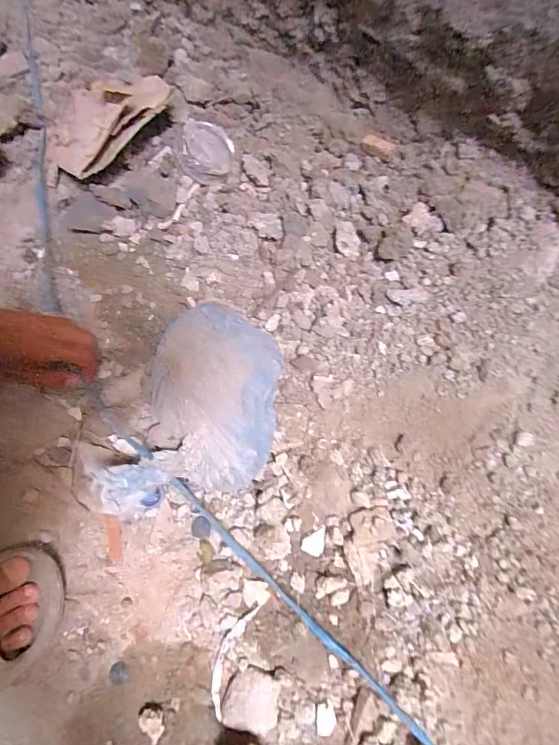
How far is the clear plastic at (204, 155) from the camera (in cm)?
61.4
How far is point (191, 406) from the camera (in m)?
0.42
